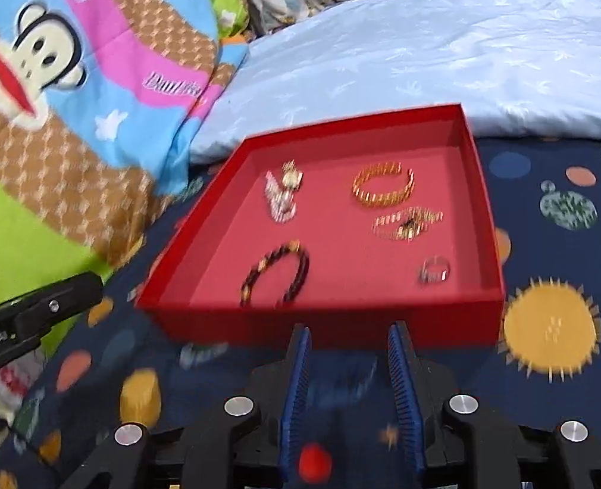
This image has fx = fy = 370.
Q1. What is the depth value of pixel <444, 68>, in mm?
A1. It's roughly 426 mm from the lens.

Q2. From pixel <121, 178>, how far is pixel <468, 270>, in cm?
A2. That's roughly 44.2 cm.

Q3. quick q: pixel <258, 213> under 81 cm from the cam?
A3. yes

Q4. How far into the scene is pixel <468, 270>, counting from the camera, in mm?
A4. The depth is 232 mm.

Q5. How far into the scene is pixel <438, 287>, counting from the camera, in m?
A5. About 0.231 m.

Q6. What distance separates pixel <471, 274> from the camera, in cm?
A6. Somewhere near 22.8 cm.

